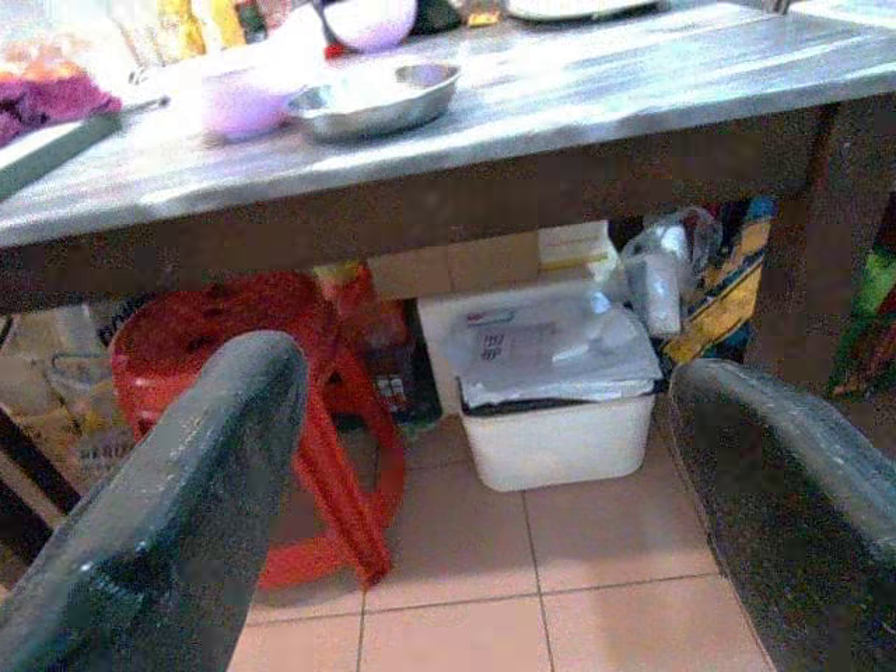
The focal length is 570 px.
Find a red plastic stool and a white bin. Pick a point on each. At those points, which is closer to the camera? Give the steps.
Red plastic stool: pixel (284, 301), depth ≈ 79.7 cm
White bin: pixel (585, 441), depth ≈ 95.1 cm
Depths: 79.7 < 95.1
Answer: red plastic stool
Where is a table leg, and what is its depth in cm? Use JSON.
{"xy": [826, 227], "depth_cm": 50.0}
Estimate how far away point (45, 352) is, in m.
1.036
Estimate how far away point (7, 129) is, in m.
0.582
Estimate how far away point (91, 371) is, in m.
1.025
